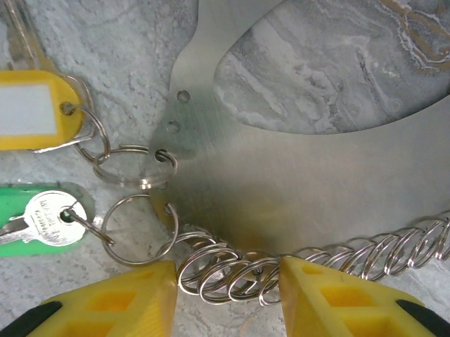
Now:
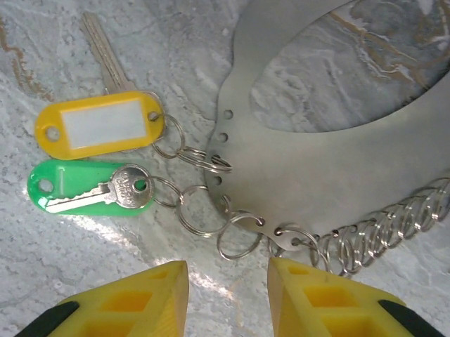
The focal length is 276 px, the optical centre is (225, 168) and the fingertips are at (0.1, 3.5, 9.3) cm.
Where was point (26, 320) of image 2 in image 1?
out of view
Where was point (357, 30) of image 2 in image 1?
[400, 8]
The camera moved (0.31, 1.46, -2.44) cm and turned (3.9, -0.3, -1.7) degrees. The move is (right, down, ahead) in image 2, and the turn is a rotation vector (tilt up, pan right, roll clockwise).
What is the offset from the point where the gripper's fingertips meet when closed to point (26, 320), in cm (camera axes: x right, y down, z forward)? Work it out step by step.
Match in image 1: out of view, so can't triangulate
Depth ≈ 11.6 cm
Right of the camera ≈ -8.5 cm
Down from the camera ≈ 6.5 cm
From the fingertips = (right, down, depth) - fingertips = (-8.5, 6.5, 11.6) - (0.1, 3.5, 9.3) = (-8.6, 3.0, 2.3) cm
Between the fingers? no
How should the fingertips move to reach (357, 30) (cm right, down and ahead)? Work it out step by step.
Match in image 1: (400, 8)
Lens distortion: small
With the camera's turn undone = (400, 8) rotated by (-3.9, 0.3, 1.7) degrees = (400, 37)
Disparity in x = 400 - 357 = 43 px
Pixels from centre = 400 - 225 = 175 px
Depth = (focal length × move right - pixels from centre × move ahead) / disparity = (276 × 0.31 - 175 × (-2.44)) / 43 = (85.56 - (-427)) / 43 = 512.56 / 43 = 11.9 cm
Right of the camera ≈ 5.8 cm
Down from the camera ≈ -6.1 cm
From the fingertips = (right, down, depth) - fingertips = (5.8, -6.1, 11.9) - (0.1, 3.5, 9.3) = (5.7, -9.6, 2.6) cm
Between the fingers? no
